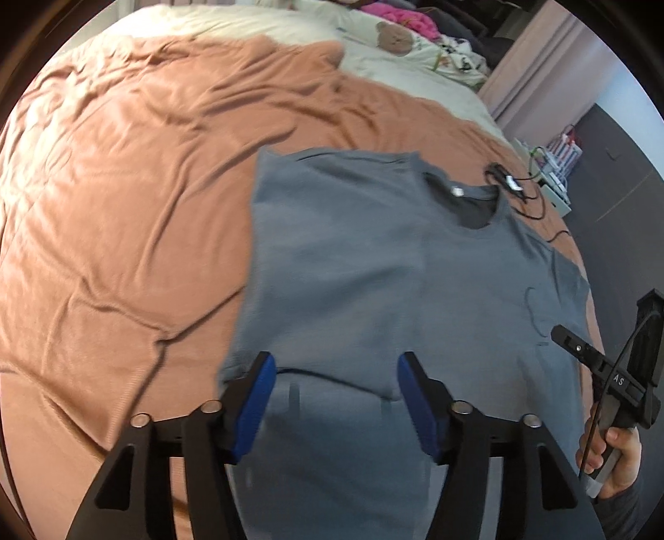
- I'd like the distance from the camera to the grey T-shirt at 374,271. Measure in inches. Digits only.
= 8.6
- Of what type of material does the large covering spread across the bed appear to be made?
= Soft fabric
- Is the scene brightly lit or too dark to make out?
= Brightly lit
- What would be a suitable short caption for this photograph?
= Folding a shirt on a bed
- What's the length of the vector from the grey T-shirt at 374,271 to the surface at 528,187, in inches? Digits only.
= 23.6
